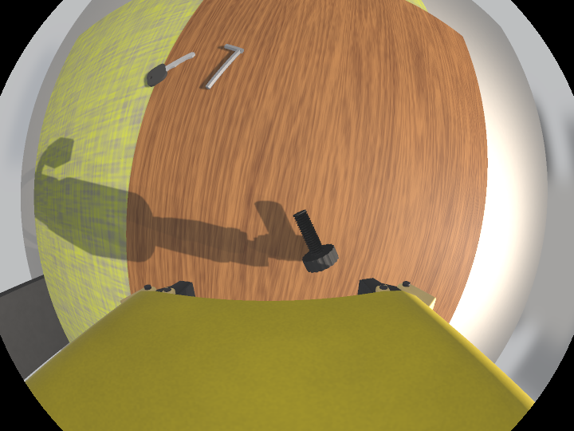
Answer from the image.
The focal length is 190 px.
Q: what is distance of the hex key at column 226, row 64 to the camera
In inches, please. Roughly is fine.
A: 5in.
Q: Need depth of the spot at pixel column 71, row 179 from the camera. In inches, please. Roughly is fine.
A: 5in.
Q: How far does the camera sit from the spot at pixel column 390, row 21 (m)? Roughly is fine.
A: 0.12m.
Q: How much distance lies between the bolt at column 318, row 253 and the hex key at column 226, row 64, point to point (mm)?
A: 166mm.
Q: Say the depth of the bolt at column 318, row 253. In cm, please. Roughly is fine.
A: 12cm.
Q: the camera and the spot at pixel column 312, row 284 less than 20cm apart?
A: Yes.
